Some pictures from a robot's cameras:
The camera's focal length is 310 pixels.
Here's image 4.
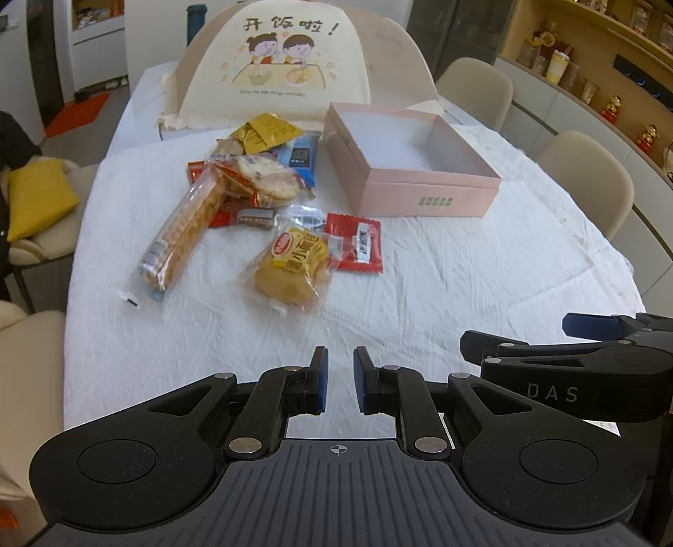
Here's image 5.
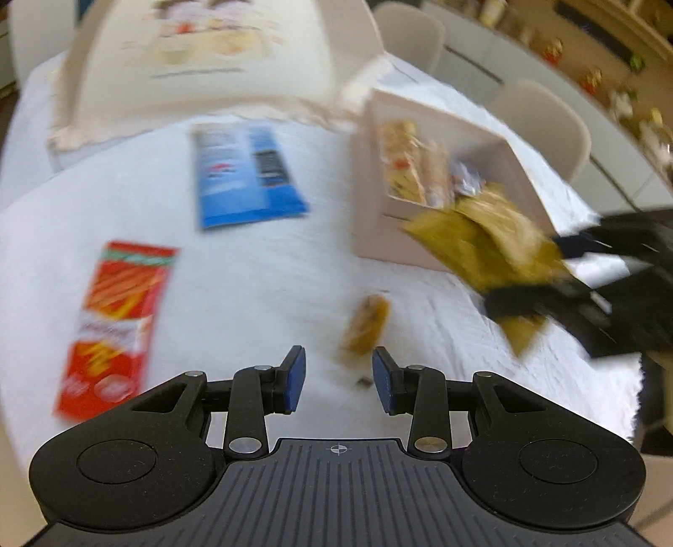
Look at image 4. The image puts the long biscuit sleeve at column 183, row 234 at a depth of 10.5 inches.
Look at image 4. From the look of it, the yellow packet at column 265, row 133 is 15.5 inches from the camera.
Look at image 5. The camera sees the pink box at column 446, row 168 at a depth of 12.6 inches.
